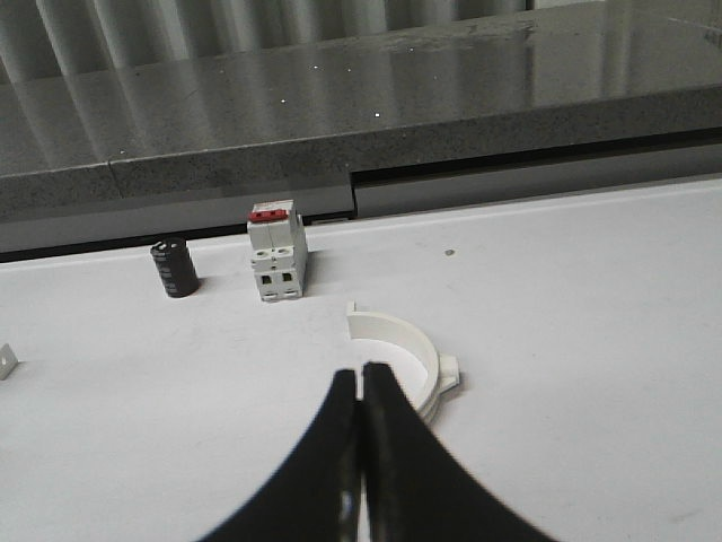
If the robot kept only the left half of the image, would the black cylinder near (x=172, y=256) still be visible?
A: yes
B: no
A: yes
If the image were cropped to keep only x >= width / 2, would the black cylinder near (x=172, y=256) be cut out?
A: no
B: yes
B: yes
